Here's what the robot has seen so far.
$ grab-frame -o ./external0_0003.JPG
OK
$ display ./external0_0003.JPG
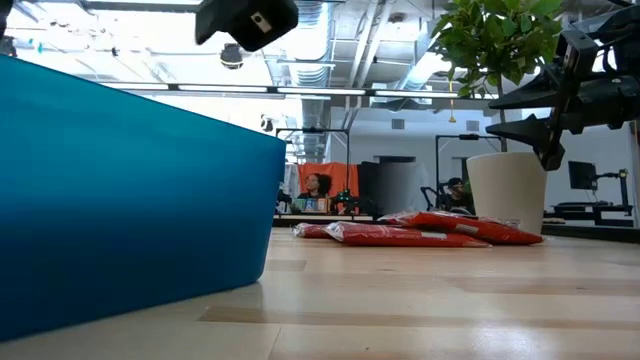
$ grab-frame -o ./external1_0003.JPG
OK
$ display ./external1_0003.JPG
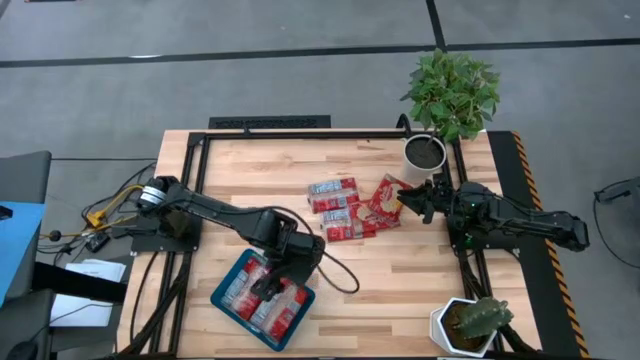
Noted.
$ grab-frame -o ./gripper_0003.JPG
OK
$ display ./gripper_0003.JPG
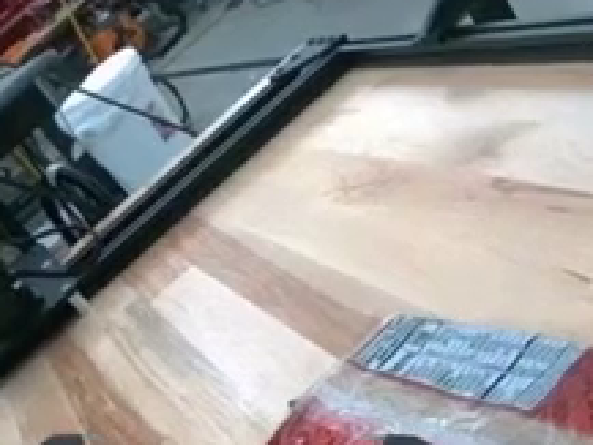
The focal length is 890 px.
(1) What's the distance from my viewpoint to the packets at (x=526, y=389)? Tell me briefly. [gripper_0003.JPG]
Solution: Its depth is about 36.1 centimeters.
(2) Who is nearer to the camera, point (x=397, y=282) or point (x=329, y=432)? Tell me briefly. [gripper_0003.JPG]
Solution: That would be point (x=329, y=432).
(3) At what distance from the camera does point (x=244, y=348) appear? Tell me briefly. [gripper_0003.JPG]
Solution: That's 55.0 centimeters.
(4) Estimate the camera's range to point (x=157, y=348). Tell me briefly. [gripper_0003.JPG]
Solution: About 62.8 centimeters.
